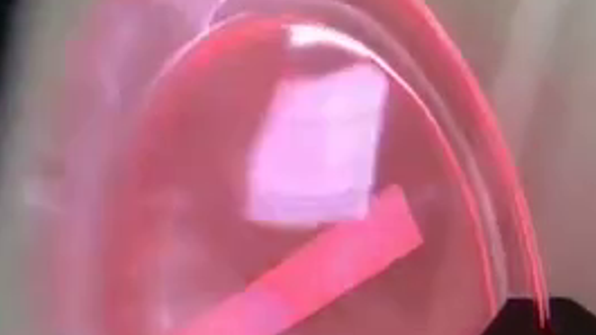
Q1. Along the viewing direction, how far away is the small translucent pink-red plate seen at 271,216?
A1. It's about 15.3 cm away.

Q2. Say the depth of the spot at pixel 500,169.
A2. It's roughly 13.1 cm from the lens.

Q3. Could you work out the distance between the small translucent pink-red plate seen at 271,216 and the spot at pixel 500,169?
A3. 4.9 cm or so.

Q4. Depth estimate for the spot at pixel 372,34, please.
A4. I'd say 14.3 cm.

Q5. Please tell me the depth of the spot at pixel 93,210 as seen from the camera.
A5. Close to 19.2 cm.

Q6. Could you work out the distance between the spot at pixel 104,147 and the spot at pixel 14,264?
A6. About 5.3 cm apart.

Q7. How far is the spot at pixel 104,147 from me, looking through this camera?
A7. The camera is 19.0 cm from the spot at pixel 104,147.

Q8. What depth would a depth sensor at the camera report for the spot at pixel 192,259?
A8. That's 16.8 cm.

